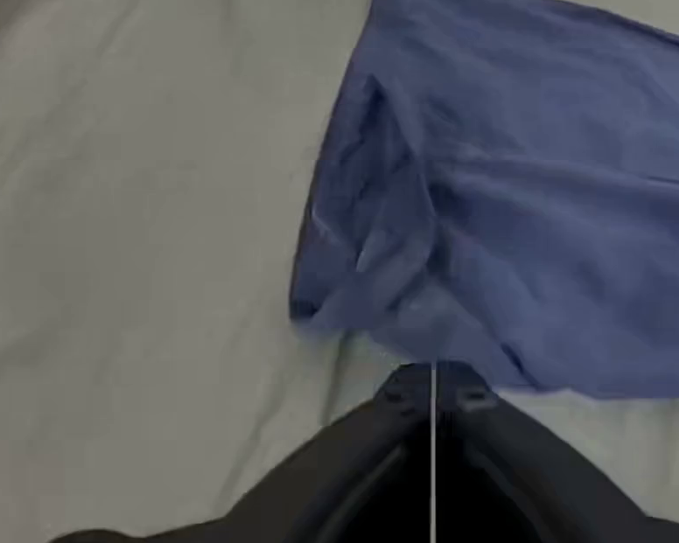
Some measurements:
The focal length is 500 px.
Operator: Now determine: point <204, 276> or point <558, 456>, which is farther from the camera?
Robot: point <204, 276>
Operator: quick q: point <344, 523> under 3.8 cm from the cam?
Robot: no
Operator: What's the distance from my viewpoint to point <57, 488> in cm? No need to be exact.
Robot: approx. 20 cm
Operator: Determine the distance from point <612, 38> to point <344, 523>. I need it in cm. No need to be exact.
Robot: approx. 42 cm
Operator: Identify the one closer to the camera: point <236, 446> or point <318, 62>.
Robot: point <236, 446>
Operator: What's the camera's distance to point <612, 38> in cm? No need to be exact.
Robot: approx. 34 cm
